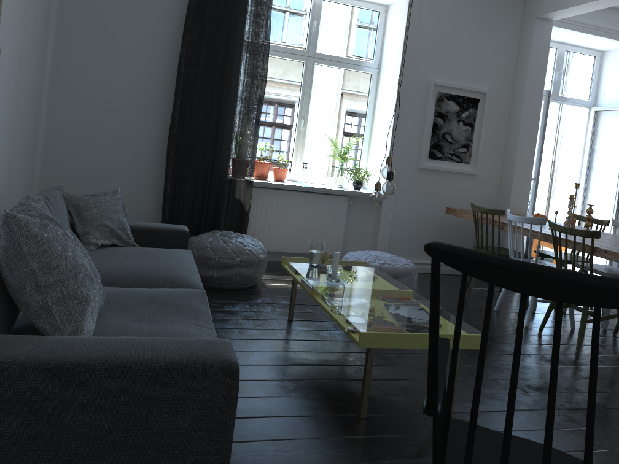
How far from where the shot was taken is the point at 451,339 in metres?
2.44

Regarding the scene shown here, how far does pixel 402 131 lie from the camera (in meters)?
5.31

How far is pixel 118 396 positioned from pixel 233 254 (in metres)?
2.55

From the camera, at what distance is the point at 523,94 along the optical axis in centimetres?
545

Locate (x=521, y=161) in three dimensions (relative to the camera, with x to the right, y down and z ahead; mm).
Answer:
(2191, -734, 5559)

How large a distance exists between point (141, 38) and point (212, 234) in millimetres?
1822

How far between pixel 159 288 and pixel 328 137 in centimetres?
315

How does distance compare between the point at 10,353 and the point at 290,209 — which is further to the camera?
the point at 290,209

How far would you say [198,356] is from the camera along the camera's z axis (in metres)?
1.64

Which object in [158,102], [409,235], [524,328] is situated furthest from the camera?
[409,235]

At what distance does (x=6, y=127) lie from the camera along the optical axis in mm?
3213

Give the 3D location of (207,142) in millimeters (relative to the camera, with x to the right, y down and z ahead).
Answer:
(-898, -788, 4686)

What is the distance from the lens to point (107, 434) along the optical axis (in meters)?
1.55

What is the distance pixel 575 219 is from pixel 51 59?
15.0 feet

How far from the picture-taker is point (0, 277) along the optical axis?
1.79m

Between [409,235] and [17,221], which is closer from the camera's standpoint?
[17,221]

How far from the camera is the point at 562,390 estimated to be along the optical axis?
3048 mm

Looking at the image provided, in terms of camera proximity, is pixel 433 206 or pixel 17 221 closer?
pixel 17 221

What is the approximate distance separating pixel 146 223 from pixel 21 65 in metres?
1.28

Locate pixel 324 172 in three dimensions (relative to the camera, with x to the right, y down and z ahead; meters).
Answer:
(0.16, -0.63, 5.70)

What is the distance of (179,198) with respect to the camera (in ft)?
15.3

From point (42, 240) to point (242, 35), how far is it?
3402 mm

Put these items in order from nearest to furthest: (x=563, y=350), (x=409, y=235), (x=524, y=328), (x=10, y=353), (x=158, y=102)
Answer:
1. (x=10, y=353)
2. (x=563, y=350)
3. (x=524, y=328)
4. (x=158, y=102)
5. (x=409, y=235)
